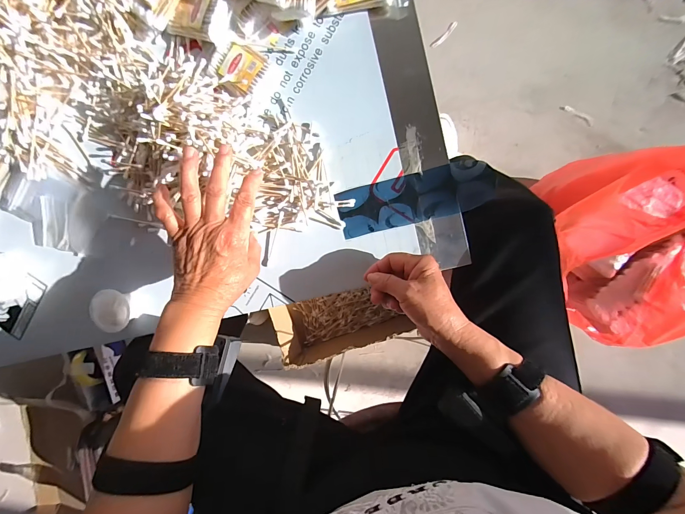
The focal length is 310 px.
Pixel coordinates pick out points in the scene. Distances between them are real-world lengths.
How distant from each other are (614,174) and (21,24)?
0.86 meters

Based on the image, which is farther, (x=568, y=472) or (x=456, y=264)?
(x=456, y=264)

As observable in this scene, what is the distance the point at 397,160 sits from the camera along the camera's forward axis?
0.38 meters

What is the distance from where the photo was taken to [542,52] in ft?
2.54

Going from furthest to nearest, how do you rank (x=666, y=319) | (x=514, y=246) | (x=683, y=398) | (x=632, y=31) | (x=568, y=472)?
(x=683, y=398), (x=632, y=31), (x=666, y=319), (x=514, y=246), (x=568, y=472)

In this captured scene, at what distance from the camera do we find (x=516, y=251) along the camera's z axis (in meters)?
0.35

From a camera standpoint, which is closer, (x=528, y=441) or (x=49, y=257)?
(x=528, y=441)

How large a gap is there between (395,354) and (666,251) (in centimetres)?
58.9

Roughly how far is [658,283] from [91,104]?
927 millimetres

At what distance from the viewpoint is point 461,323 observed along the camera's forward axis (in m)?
0.30

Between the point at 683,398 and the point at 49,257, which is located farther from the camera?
the point at 683,398

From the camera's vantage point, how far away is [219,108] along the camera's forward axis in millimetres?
362

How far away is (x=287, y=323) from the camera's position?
78.0cm

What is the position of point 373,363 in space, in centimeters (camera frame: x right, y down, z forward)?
(8.6, 29.7, 85.4)

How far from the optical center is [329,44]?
1.244 feet

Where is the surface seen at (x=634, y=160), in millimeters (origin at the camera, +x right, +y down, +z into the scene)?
(485, -160, 509)

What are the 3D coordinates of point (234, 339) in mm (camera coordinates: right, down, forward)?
(-120, 92, 341)

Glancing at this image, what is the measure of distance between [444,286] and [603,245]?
0.34 meters

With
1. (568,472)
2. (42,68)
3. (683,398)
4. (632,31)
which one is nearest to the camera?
(568,472)

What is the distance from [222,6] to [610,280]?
75.6cm

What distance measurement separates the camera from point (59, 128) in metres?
0.41

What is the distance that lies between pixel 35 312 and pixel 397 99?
0.57 m

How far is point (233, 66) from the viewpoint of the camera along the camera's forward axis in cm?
37.3
